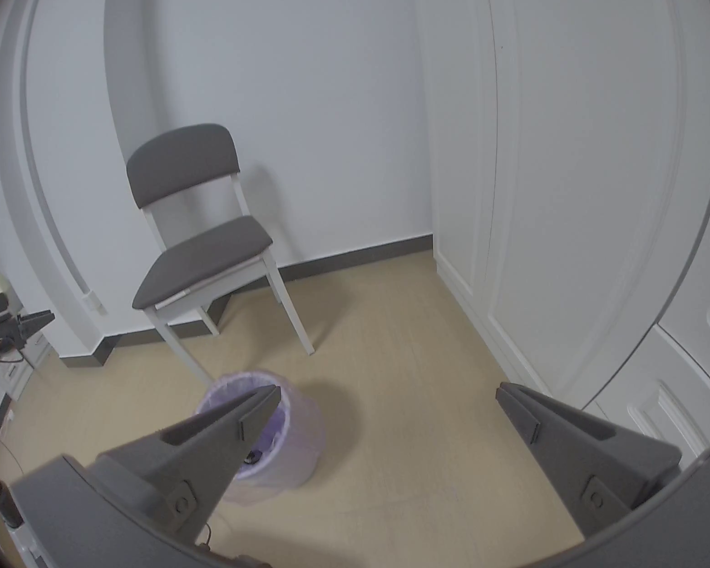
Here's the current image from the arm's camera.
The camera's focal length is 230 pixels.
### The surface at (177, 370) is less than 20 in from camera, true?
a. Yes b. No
b

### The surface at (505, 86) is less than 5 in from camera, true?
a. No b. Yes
a

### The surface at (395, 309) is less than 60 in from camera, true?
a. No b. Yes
b

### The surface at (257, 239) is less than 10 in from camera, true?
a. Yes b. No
b

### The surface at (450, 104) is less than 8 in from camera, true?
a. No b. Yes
a

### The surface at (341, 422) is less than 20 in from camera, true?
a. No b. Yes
a

